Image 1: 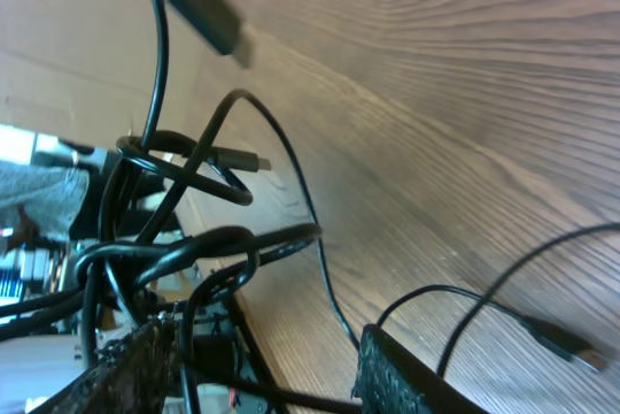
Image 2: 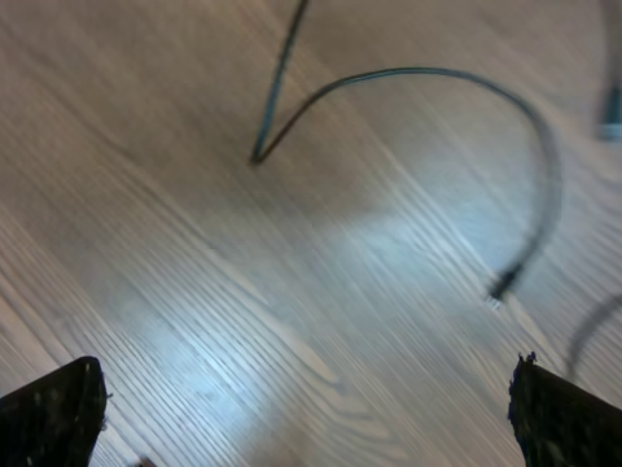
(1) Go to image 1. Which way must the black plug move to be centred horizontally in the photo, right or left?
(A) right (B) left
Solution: B
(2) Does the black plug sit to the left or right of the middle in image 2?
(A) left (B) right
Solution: B
